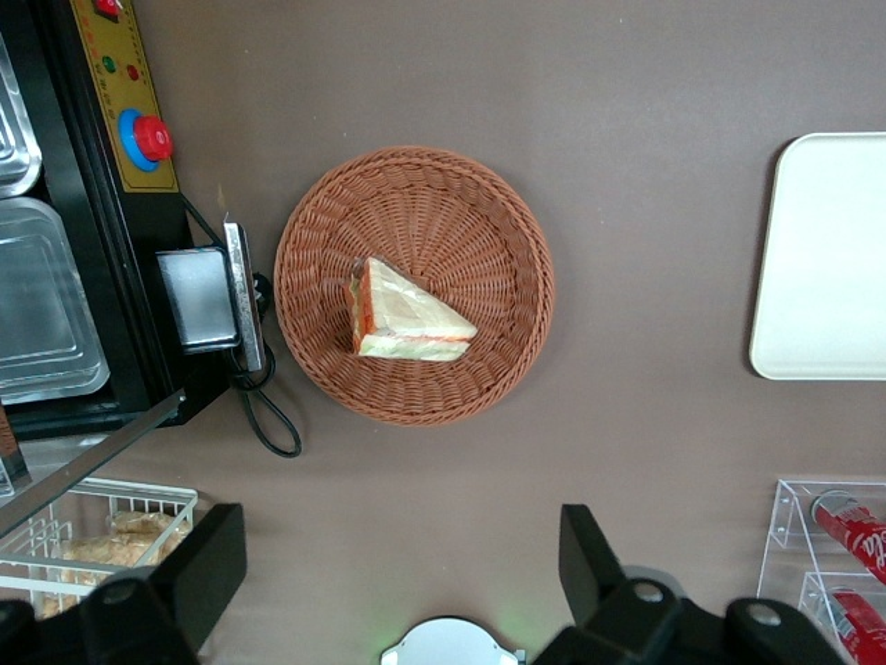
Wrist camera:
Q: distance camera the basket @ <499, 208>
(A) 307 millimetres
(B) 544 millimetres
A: (B)
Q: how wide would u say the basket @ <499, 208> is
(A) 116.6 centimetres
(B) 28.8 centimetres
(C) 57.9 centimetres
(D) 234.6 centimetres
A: (B)
